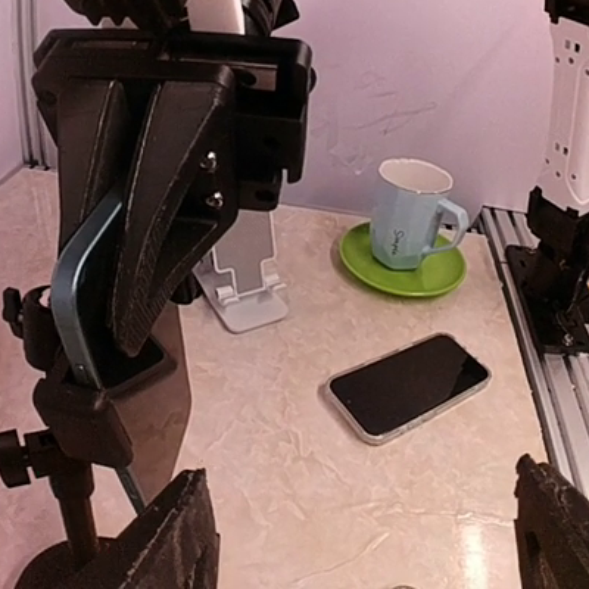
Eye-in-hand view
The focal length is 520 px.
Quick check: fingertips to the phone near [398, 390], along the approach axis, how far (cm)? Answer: 27.3 centimetres
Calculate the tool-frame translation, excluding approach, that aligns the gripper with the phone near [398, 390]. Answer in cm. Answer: right 3.4 centimetres, then down 22.7 centimetres
